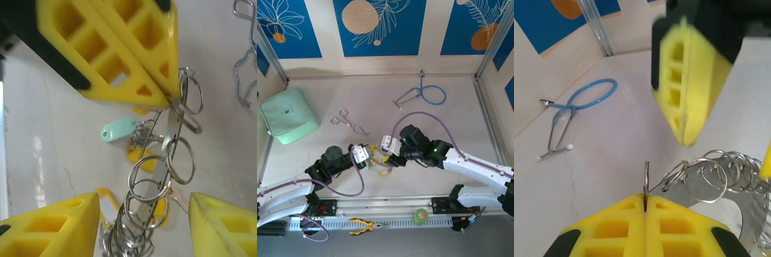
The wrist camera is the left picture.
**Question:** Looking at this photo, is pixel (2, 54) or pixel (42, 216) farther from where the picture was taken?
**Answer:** Pixel (2, 54)

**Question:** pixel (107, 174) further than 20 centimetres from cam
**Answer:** Yes

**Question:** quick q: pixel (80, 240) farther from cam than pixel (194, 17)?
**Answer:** No

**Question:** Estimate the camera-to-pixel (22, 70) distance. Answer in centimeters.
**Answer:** 29.9 centimetres

